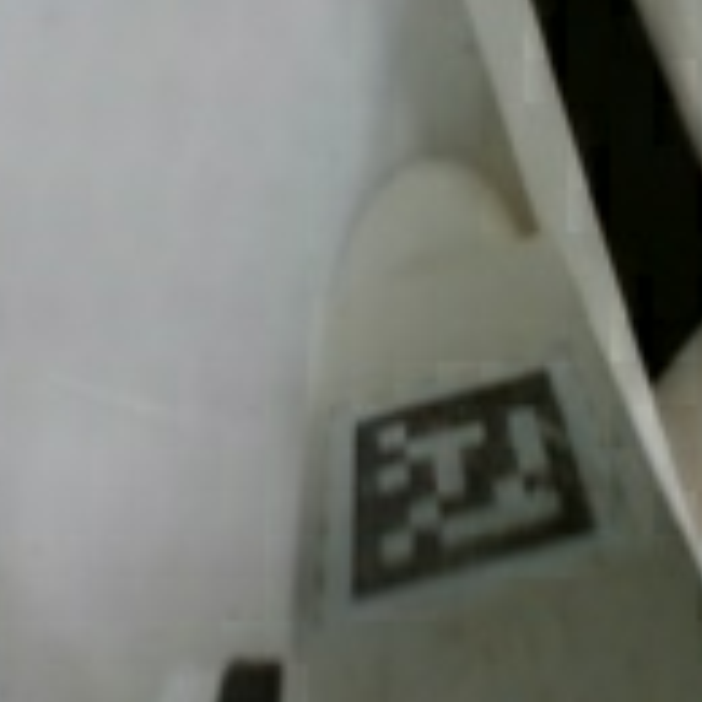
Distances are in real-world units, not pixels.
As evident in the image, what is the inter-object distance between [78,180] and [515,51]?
0.063m

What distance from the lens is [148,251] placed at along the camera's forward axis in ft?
0.415

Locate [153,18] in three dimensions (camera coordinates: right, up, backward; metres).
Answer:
(-0.027, 0.026, -0.122)

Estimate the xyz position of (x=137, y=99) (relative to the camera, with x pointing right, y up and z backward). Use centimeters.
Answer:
(-3.0, 2.0, -12.5)

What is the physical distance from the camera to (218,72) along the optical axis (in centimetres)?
12.0

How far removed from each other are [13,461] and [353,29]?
62 millimetres

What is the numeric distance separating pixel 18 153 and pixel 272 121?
3.6 centimetres

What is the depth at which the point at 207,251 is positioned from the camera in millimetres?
125

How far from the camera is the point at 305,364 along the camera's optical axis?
0.127m

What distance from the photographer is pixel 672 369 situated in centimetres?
13.3

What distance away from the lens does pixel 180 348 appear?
0.422 ft

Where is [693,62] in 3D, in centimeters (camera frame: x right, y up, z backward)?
(4.2, 2.0, -10.1)

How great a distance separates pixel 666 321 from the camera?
0.133 meters

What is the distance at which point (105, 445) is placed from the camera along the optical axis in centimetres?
13.3

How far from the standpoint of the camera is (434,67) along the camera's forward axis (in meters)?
0.118

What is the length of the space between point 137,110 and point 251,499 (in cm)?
3.6

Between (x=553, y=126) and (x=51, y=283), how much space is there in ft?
0.240
